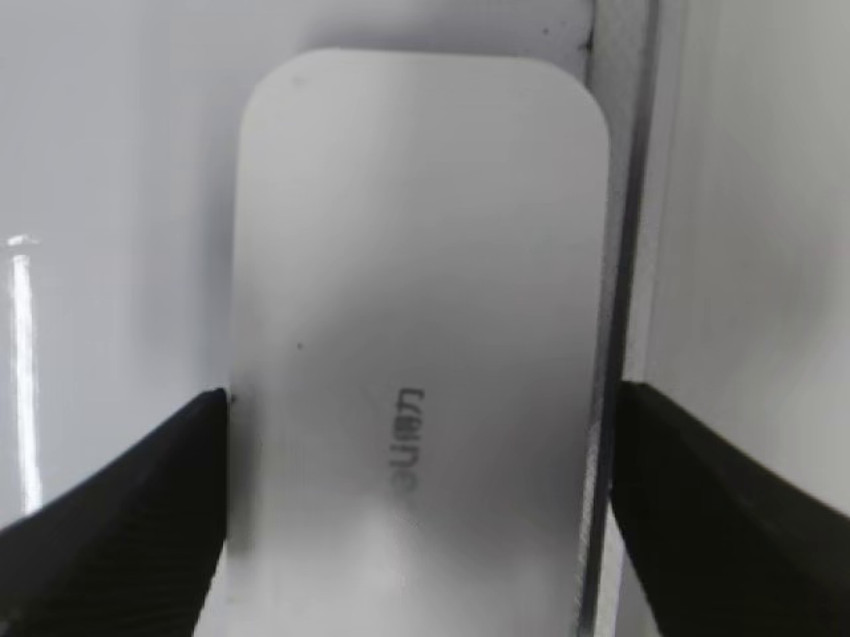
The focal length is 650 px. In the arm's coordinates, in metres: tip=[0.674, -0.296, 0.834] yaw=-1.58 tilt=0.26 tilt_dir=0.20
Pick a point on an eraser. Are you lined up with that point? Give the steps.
Eraser: pixel (419, 333)
Going straight down, the gripper lands at: (421, 430)
Offset right in the picture ≈ 0.000 m
Offset up in the picture ≈ 0.021 m
Picture right, in the arm's axes = (cos(yaw), sin(yaw)) = (cos(-1.58), sin(-1.58)) = (-0.009, -1.000)
Picture up, in the arm's axes = (-sin(yaw), cos(yaw)) = (1.000, -0.009)
Move = offset right × picture right + offset up × picture up = 0.000 × (-0.009, -1.000) + 0.021 × (1.000, -0.009) = (0.021, 0.000) m
Target = tip + move = (0.674, -0.296) + (0.021, 0.000) = (0.695, -0.296) m
Length of the move = √(0.021² + 0.000²) = 0.021 m
Lined up (within 0.02 m)? 0.021 ≥ 0.02, so no
